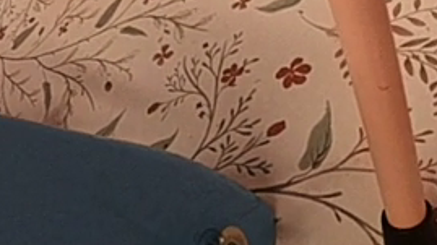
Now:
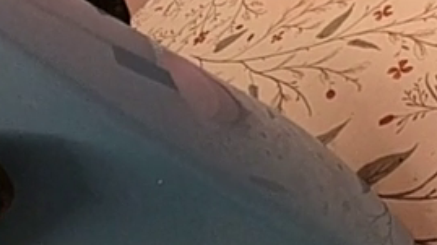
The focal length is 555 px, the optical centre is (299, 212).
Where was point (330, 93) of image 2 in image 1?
[108, 85]
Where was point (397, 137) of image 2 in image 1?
[162, 124]
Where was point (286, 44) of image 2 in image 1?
[71, 36]
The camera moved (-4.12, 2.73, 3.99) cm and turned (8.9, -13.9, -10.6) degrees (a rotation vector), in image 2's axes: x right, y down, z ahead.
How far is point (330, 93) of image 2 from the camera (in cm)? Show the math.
Same point in image 1: (108, 85)
Lens distortion: too large to triangulate
Depth ≈ 30.1 cm
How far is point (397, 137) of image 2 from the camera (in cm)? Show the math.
Same point in image 1: (162, 124)
Lens distortion: too large to triangulate
Depth ≈ 25.2 cm
